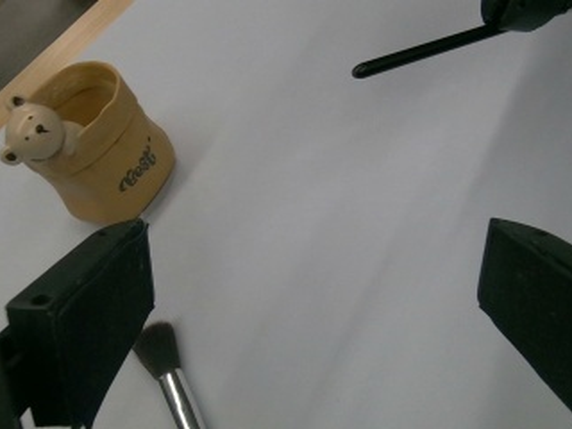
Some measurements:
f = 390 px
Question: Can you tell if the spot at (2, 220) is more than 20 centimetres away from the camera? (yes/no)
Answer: Yes

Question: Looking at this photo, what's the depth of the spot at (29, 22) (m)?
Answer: About 1.764 metres.

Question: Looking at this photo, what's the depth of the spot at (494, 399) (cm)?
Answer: Roughly 17.8 centimetres from the viewpoint.

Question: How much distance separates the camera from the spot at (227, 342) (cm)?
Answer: It's 21.5 centimetres away.

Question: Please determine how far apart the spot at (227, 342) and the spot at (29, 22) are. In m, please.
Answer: 2.167 metres or so.

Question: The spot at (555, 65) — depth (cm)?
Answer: Looks like 26.2 centimetres.

